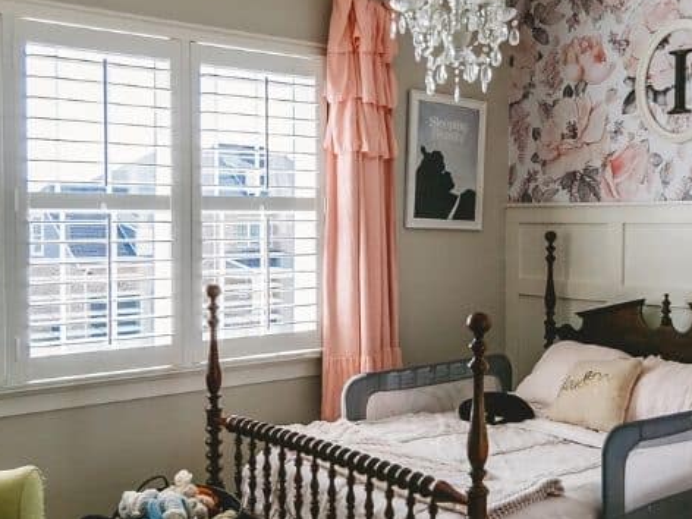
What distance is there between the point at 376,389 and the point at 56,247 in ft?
4.44

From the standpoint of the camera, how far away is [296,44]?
160 inches

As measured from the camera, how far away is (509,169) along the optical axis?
4933 mm

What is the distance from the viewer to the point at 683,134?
160 inches

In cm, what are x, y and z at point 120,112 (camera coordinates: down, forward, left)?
(-57, 360, 86)

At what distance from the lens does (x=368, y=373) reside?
3.75 meters

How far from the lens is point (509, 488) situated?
9.10 ft

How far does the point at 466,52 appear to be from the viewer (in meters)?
2.67

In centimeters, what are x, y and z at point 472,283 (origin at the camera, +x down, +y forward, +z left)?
(13, 476, -68)

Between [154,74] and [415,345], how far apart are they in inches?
71.7

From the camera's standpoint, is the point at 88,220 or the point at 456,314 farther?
the point at 456,314

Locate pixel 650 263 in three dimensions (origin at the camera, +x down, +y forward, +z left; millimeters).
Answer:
(18, 4203, -1461)

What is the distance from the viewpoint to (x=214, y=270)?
3859 millimetres

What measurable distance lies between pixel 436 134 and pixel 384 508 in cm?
229

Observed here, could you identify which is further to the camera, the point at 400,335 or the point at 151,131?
the point at 400,335

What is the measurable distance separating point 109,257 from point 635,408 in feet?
7.21

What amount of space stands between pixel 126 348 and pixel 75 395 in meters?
0.26

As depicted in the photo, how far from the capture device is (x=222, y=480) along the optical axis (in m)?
3.86

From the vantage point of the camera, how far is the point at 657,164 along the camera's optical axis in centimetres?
420

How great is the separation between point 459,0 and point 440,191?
1951 millimetres

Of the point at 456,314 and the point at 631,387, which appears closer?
the point at 631,387
